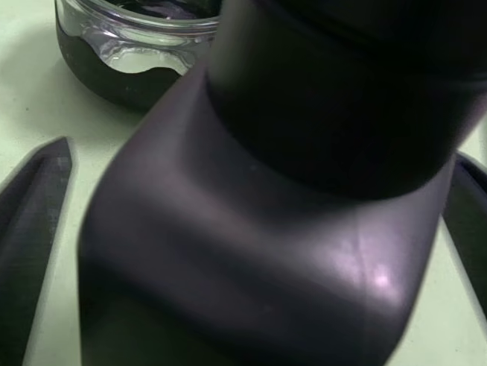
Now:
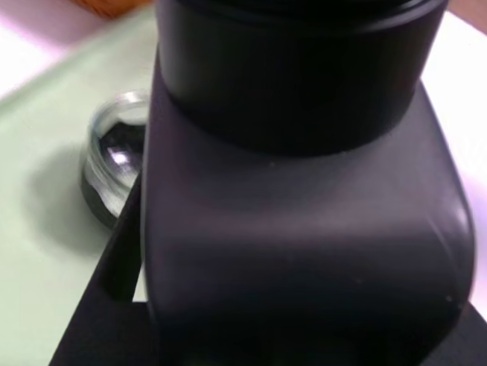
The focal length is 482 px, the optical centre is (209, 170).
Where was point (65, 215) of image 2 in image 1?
[52, 106]
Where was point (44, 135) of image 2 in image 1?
[2, 21]
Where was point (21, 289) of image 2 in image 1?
hidden
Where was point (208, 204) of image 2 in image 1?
on the gripper
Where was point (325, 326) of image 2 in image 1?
on the gripper
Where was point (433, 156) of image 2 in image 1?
on the gripper
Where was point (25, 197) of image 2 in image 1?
out of view
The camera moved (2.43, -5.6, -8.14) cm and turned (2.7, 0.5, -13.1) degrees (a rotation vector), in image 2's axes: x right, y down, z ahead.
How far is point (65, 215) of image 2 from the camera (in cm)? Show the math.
Same point in image 1: (52, 106)
Lens distortion: small
With the camera's turn undone = (52, 106) rotated by (-2.7, -0.5, 13.1) degrees = (64, 94)
Disparity in y = 94 - 215 = -121 px
Pixels from centre = 94 - 170 = -76 px
Depth = (focal length * move down - pixels from centre * move ahead) / disparity = (482 * (-5.6) - (-76) * (-8.14)) / (-121) = (-2699.2 - 618.64) / (-121) = -3317.84 / (-121) = 27.4 cm
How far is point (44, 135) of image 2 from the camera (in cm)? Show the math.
Same point in image 1: (2, 21)
Lens distortion: small
With the camera's turn undone = (2, 21) rotated by (-2.7, -0.5, 13.1) degrees = (36, 2)
Disparity in y = 2 - 135 = -133 px
Pixels from centre = 2 - 170 = -168 px
Depth = (focal length * move down - pixels from centre * move ahead) / disparity = (482 * (-5.6) - (-168) * (-8.14)) / (-133) = (-2699.2 - 1367.52) / (-133) = -4066.72 / (-133) = 30.6 cm
